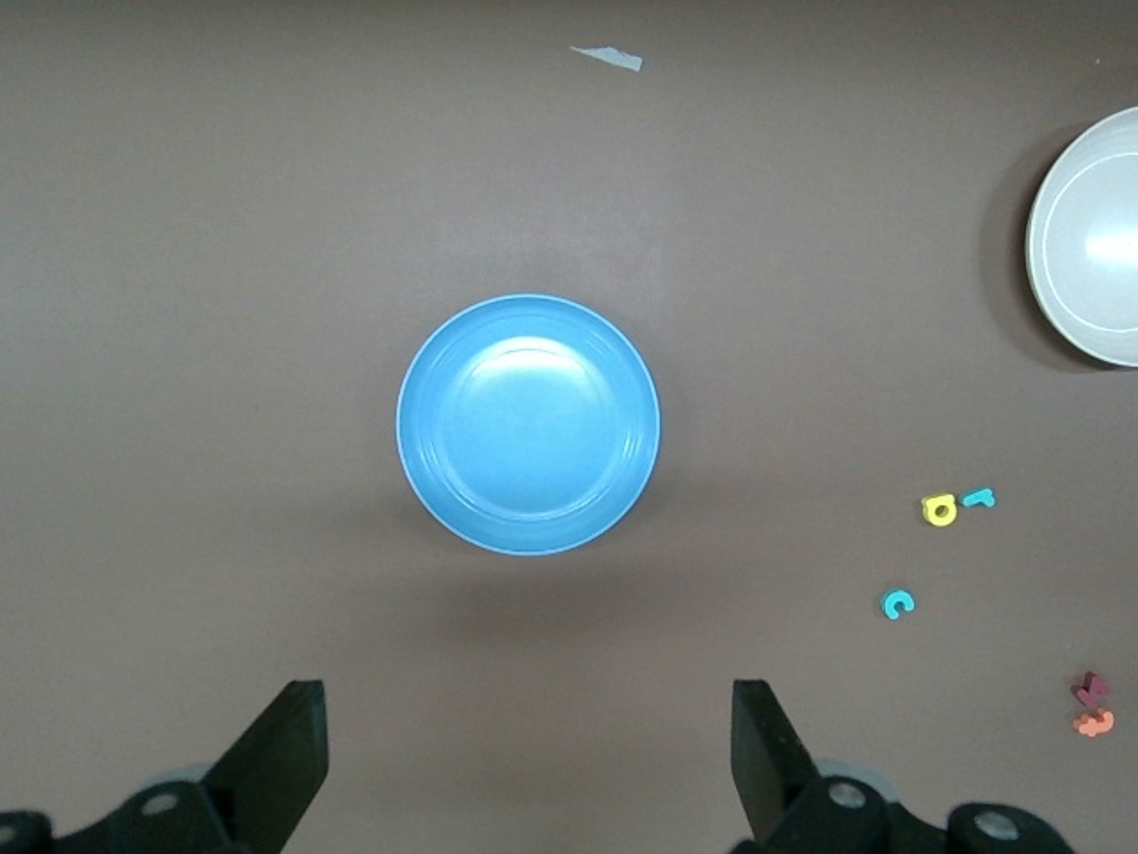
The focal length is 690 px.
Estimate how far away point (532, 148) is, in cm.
52.0
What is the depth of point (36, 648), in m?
0.54
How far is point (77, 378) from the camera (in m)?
0.52
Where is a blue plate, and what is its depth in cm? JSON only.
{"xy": [527, 424], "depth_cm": 53.7}
